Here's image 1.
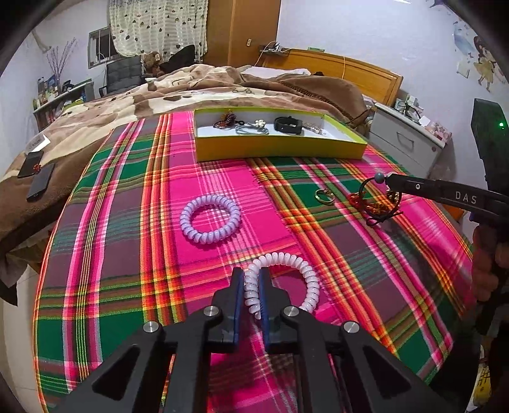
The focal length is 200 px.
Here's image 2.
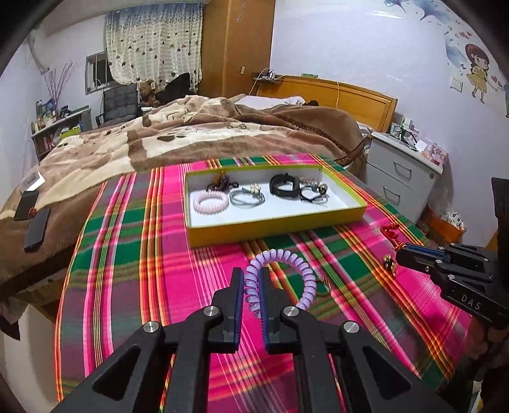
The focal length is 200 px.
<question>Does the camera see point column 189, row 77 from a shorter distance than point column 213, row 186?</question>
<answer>No.</answer>
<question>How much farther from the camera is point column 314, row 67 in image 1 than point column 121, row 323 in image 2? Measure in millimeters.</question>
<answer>1069</answer>
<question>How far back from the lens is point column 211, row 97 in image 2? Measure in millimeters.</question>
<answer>1905</answer>
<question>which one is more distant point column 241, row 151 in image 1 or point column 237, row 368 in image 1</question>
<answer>point column 241, row 151 in image 1</answer>
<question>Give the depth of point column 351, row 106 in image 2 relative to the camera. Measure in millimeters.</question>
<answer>1089</answer>
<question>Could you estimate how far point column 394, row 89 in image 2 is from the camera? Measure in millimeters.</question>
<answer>823</answer>
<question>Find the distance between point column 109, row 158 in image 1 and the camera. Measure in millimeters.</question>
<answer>233</answer>
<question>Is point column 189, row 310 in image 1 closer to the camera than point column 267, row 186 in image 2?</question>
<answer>Yes.</answer>
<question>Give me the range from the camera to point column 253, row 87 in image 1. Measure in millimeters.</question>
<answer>1001</answer>
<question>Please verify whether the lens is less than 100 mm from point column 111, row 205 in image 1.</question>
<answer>No.</answer>
